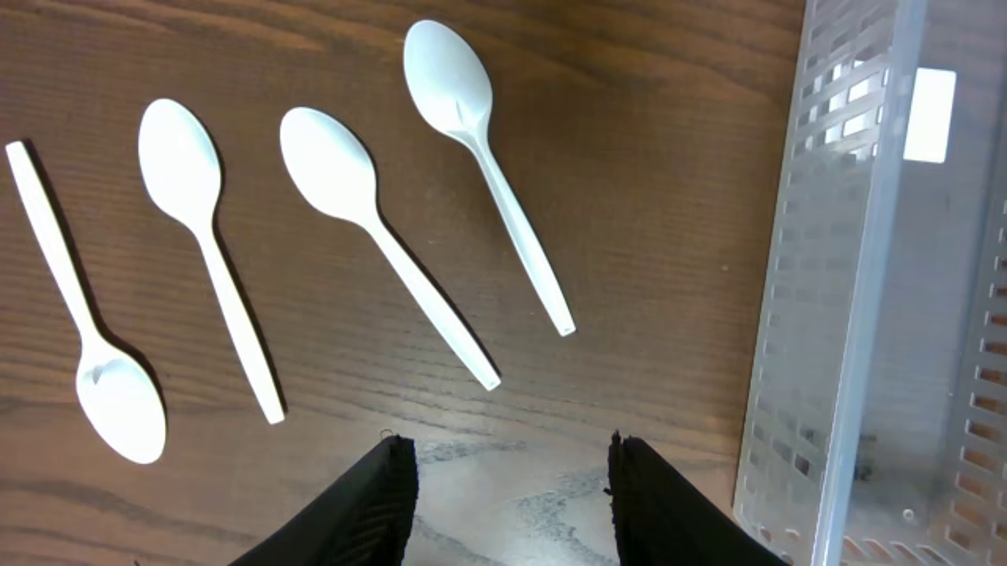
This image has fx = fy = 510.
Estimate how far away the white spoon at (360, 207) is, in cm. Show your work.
True size: about 16.9 cm
Edge pixels: (288, 111), (495, 387)
Apparent size = sqrt((495 - 288)^2 + (387 - 111)^2) = 345 px
Depth = focal length * true size / apparent size = 510 * 16.9 / 345 = 25.0 cm
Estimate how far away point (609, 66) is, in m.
0.249
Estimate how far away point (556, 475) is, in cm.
26.0
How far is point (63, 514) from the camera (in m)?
0.257
